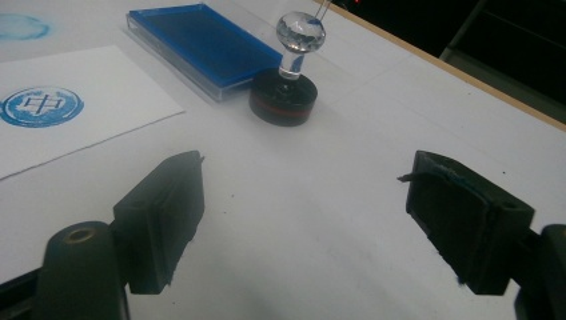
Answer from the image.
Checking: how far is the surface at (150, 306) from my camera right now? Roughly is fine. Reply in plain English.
Seen from the camera, the surface at (150, 306) lies at a depth of 12 cm.
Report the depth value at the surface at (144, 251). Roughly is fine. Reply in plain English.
The surface at (144, 251) is at a depth of 7 cm.
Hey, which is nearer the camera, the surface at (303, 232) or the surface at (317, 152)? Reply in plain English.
Between the surface at (303, 232) and the surface at (317, 152), the one that comes first in depth is the surface at (303, 232).
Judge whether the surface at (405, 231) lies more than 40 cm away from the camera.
no
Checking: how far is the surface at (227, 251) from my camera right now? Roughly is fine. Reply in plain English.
The z-distance from the camera to the surface at (227, 251) is 15 cm.
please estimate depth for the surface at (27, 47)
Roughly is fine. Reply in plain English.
From the viewpoint of this photo, the surface at (27, 47) is 22 cm away.
